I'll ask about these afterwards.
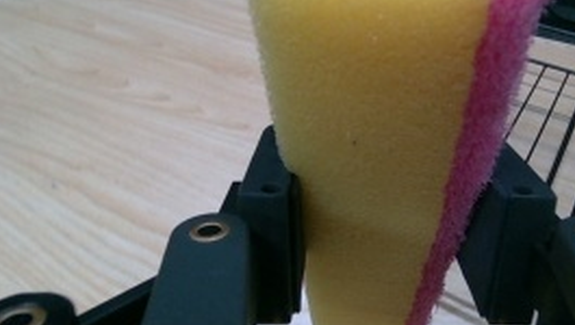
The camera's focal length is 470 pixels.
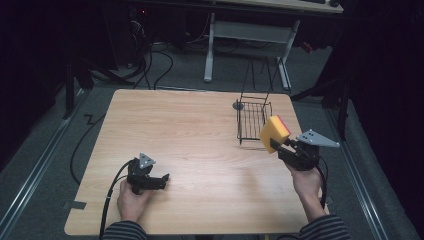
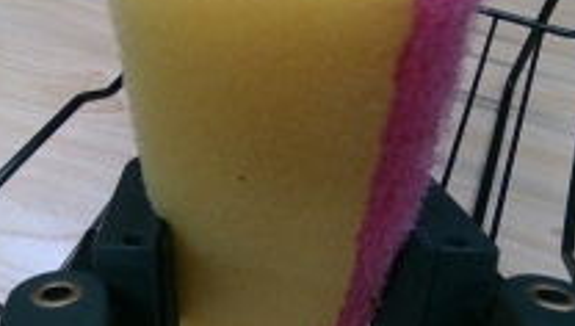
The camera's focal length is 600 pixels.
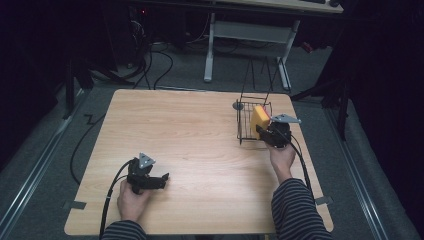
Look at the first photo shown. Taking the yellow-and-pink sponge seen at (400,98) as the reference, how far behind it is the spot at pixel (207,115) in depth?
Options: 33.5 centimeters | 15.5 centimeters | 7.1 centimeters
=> 33.5 centimeters
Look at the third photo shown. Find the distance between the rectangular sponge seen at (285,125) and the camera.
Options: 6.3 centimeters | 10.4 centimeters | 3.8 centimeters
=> 6.3 centimeters
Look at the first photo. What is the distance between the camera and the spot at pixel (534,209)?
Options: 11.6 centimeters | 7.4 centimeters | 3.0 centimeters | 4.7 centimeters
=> 7.4 centimeters
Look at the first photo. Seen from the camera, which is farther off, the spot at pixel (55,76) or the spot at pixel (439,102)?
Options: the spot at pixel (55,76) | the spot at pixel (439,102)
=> the spot at pixel (55,76)
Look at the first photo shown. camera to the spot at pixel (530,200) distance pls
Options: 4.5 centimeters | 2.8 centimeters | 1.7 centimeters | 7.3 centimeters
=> 7.3 centimeters
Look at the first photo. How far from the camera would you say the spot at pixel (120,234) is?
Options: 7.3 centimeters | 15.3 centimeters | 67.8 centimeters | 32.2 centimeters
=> 32.2 centimeters
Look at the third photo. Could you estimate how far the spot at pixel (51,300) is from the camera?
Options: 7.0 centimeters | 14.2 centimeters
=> 7.0 centimeters
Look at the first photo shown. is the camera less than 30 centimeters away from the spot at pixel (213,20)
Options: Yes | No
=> No
